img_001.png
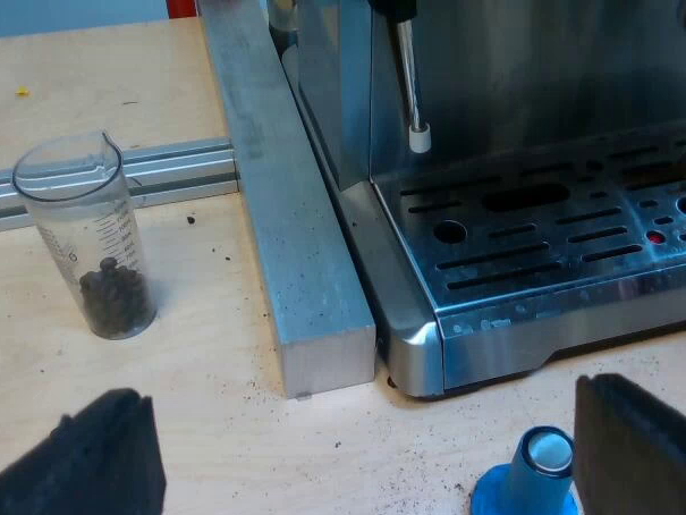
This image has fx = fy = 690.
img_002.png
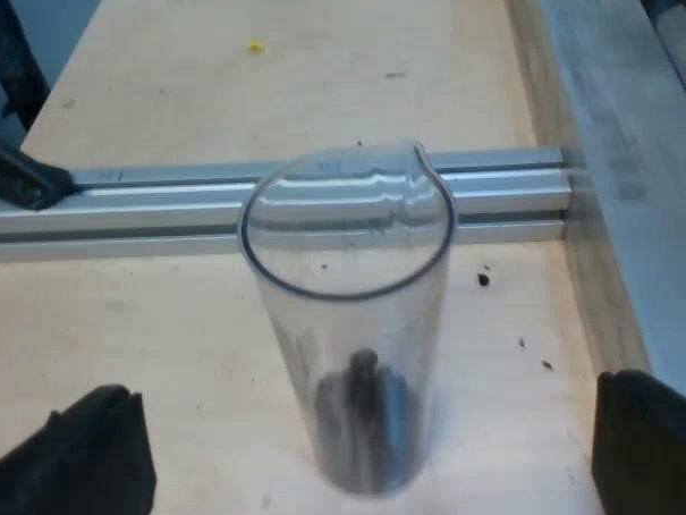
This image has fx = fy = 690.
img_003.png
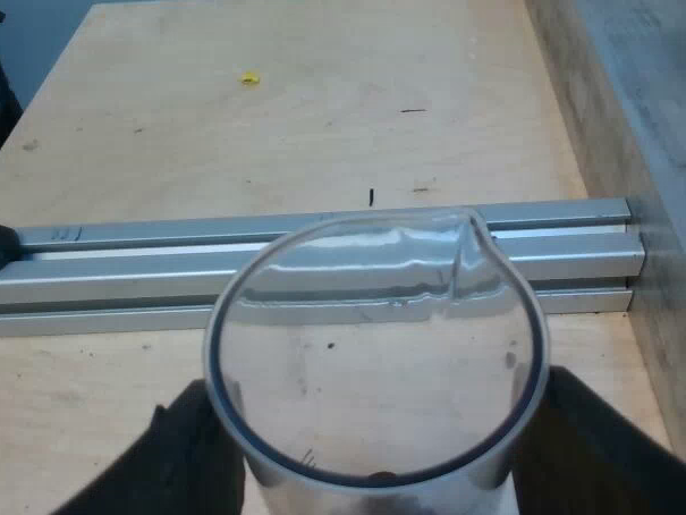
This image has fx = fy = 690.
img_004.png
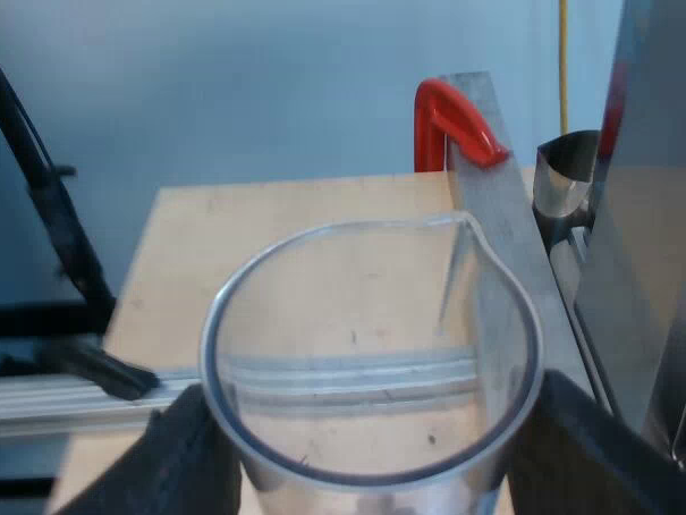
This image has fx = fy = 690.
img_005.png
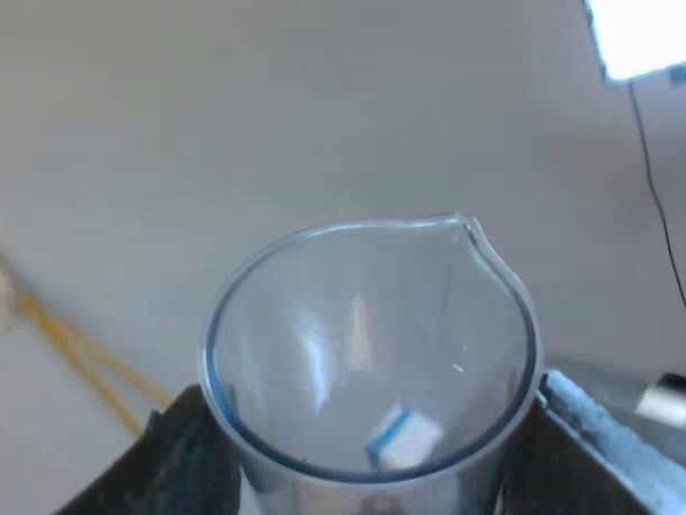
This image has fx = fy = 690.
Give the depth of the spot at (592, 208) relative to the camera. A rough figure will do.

The depth is 89 centimeters.

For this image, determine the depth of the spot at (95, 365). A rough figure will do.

Depth: 101 centimeters.

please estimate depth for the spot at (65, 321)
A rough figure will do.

Roughly 98 centimeters from the viewpoint.

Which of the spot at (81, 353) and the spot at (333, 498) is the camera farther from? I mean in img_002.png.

Farther: the spot at (81, 353)

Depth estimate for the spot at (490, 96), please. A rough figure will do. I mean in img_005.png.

80 centimeters or so.

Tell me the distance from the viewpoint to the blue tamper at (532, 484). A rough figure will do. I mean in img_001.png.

The depth is 28 centimeters.

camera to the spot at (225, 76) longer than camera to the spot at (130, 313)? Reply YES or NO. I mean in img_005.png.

NO

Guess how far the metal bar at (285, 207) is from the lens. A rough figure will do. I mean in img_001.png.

It's about 41 centimeters away.

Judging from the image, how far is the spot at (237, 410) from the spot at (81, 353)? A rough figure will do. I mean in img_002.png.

Around 7 centimeters, point to point.

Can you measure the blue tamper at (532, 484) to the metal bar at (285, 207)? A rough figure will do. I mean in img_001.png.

It's about 21 centimeters.

